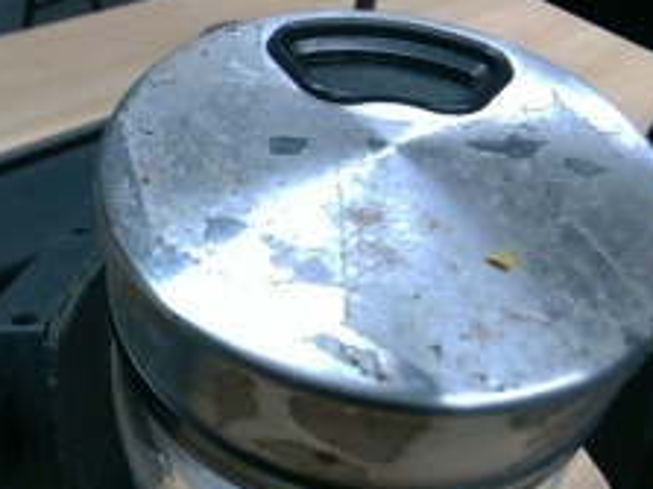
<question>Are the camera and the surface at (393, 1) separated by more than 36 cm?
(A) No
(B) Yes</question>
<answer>(B)</answer>
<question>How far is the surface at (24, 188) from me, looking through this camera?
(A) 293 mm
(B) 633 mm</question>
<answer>(A)</answer>
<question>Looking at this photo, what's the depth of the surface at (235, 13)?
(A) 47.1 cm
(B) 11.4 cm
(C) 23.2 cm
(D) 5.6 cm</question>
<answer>(A)</answer>
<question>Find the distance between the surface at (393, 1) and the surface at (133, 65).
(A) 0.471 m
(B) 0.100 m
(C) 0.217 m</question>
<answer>(C)</answer>
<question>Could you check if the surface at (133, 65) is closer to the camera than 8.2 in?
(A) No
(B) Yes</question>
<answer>(A)</answer>
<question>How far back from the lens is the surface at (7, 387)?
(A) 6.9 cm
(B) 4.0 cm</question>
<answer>(A)</answer>
